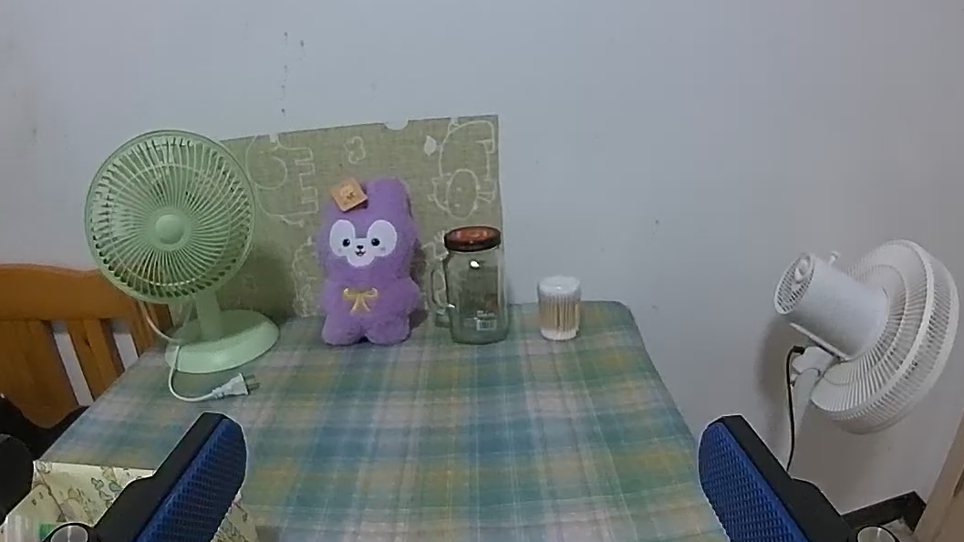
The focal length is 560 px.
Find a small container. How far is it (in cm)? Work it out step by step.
Position in the image: (472, 302)
Edges: (462, 227), (473, 343)
Size in pixels = sqrt((473 - 462)^2 + (343 - 227)^2) = 117 px
True size: about 15.0 cm
Distance from the camera = focal length * true size / size in pixels = 560 * 15.0 / 117 = 71.8 cm
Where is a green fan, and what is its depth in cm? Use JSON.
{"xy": [168, 207], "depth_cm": 58.2}
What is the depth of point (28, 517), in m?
0.301
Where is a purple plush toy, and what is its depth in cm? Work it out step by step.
Position in the image: (366, 248)
Edges: (364, 206), (373, 342)
Size in pixels = sqrt((373 - 364)^2 + (342 - 206)^2) = 136 px
True size: about 18.3 cm
Distance from the camera = focal length * true size / size in pixels = 560 * 18.3 / 136 = 75.4 cm
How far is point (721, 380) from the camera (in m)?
0.884
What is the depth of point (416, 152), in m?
0.774
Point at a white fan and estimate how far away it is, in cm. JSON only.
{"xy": [877, 318], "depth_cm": 62.5}
